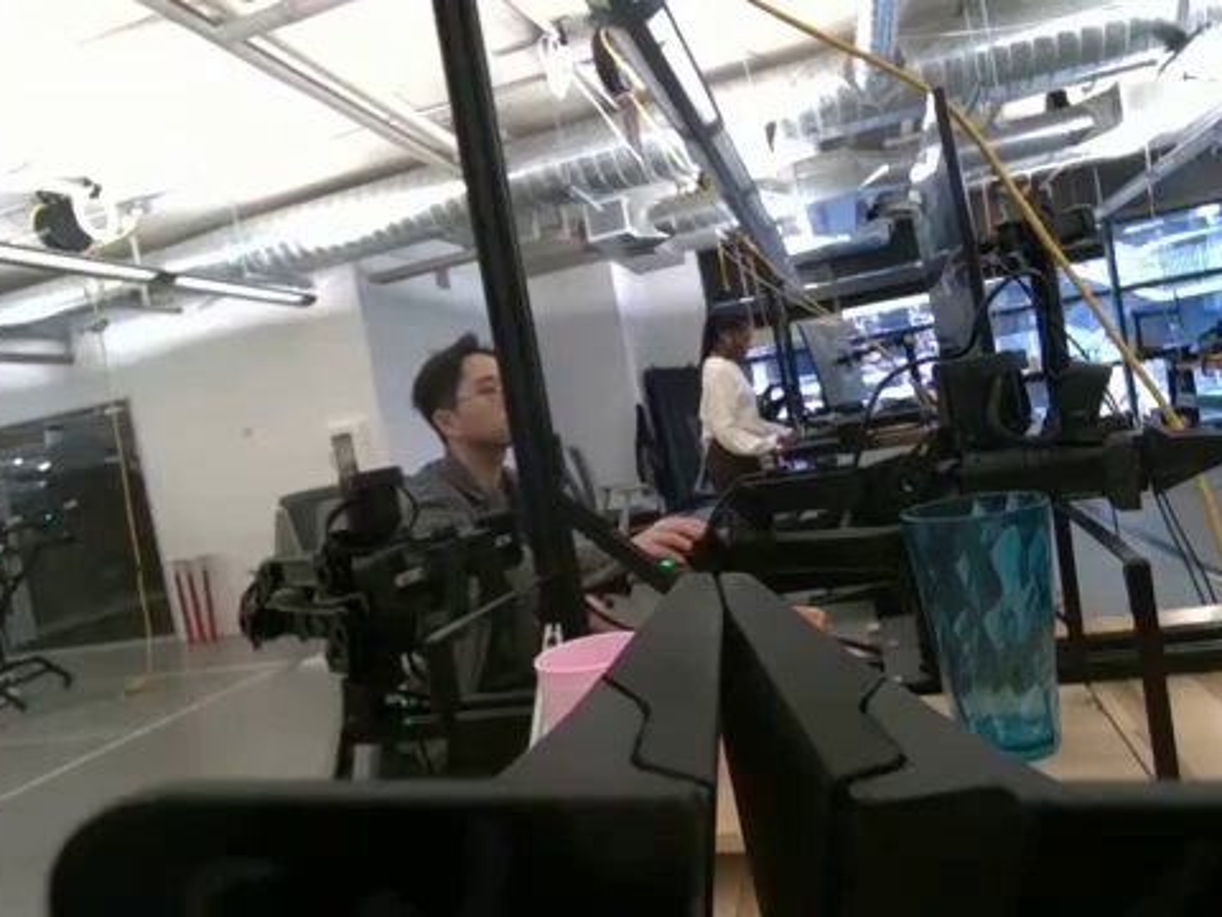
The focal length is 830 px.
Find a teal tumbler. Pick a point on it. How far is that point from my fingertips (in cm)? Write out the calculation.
Where the fingertips would meet: pixel (727, 607), depth ≈ 10.9 cm
Teal tumbler: pixel (978, 536), depth ≈ 48.9 cm
Forward = object depth - fingertip depth = 48.9 - 10.9 = 38.0 cm
Right of the fingertips ≈ 18.6 cm
Down from the fingertips ≈ 2.3 cm
Total distance = √(forward² + right² + down²) = √(38.0² + 18.6² + 2.3²) = 42.4 cm
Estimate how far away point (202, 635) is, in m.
4.99
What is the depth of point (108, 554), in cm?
500.0
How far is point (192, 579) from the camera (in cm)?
499.0
